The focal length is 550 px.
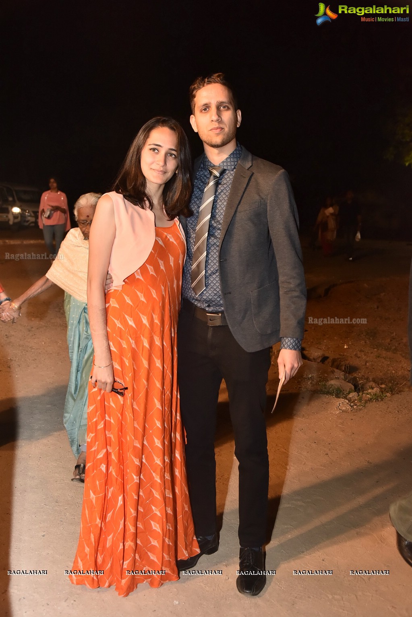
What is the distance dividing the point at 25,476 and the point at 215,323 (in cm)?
195

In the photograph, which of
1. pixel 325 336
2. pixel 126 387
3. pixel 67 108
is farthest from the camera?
pixel 67 108

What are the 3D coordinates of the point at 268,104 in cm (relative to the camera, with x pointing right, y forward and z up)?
(318, 2803, 1045)

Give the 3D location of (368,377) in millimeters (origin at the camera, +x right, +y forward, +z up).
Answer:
(1859, 6266, -786)

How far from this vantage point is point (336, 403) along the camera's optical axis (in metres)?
5.11

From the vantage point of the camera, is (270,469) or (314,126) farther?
(314,126)

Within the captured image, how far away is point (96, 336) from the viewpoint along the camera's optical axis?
241cm

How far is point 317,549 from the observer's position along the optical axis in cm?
300

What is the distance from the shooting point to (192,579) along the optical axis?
8.84 feet

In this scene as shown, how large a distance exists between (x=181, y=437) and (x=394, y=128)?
19321 mm

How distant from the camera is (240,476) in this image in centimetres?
271

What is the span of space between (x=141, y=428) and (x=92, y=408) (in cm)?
24

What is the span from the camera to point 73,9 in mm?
27250

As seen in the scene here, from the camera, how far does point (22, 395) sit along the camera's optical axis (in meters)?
5.18

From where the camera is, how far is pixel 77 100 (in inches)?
1276

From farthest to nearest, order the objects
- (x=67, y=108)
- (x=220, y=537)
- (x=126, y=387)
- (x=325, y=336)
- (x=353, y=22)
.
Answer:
(x=67, y=108) → (x=353, y=22) → (x=325, y=336) → (x=220, y=537) → (x=126, y=387)

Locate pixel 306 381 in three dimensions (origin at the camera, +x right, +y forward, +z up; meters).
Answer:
(1.05, 5.70, -0.77)

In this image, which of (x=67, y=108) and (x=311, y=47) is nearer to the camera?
(x=311, y=47)

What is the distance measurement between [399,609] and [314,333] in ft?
18.7

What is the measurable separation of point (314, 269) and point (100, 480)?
11471 mm

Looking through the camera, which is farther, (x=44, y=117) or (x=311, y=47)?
(x=44, y=117)

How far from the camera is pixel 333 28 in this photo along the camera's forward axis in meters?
25.3

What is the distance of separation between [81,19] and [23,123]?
7.75 m
